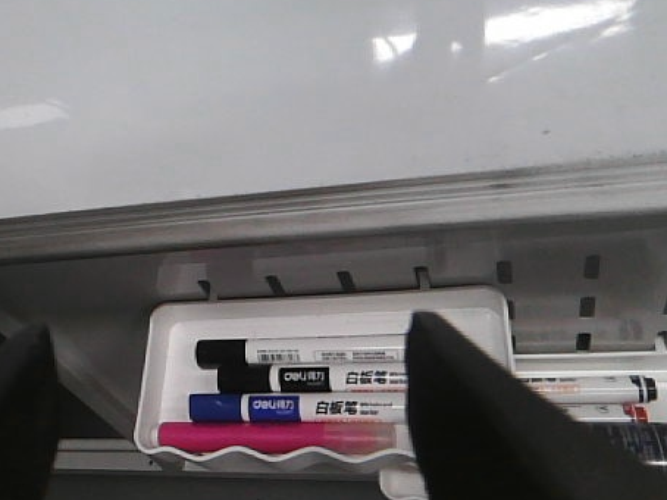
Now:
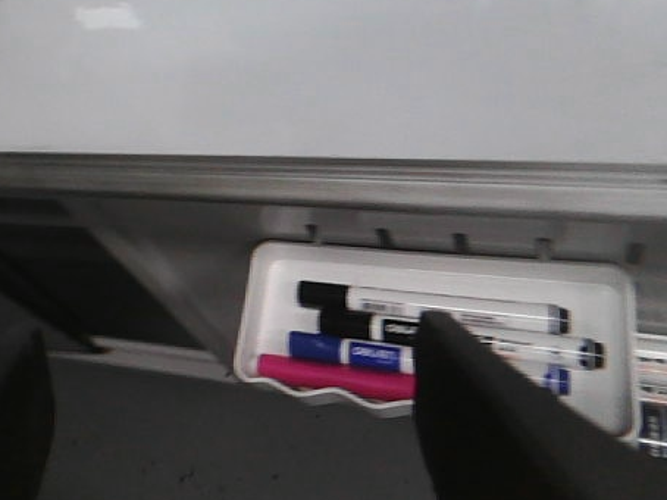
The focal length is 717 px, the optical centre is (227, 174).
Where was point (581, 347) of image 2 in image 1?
hidden
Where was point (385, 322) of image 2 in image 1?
[282, 372]
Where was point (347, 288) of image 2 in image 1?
[244, 342]
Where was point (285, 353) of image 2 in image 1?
[186, 419]
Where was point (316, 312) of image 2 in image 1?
[214, 371]
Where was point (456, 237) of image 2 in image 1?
[342, 276]
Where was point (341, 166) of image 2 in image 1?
[205, 206]
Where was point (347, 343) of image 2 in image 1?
[246, 398]
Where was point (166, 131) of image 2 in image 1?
[35, 191]
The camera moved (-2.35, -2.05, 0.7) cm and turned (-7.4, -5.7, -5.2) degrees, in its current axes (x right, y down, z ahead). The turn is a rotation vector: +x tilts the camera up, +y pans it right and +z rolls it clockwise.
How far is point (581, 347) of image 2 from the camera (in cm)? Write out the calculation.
Same point in image 1: hidden, so can't triangulate
Depth ≈ 35.9 cm
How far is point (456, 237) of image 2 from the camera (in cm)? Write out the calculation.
Same point in image 1: (342, 276)
Lens distortion: small
Corrected for the turn = (342, 276) rotated by (7.4, 5.7, 5.2) degrees = (409, 197)
Disparity in x = 409 − 456 = -47 px
Pixels from centre = 409 − 227 = 182 px
Depth = (focal length × move right − pixels from centre × move ahead) / disparity = (717 × (-2.35) − 182 × 0.7) / (-47) = (-1684.95 − 127.4) / (-47) = -1812.35 / (-47) = 38.6 cm
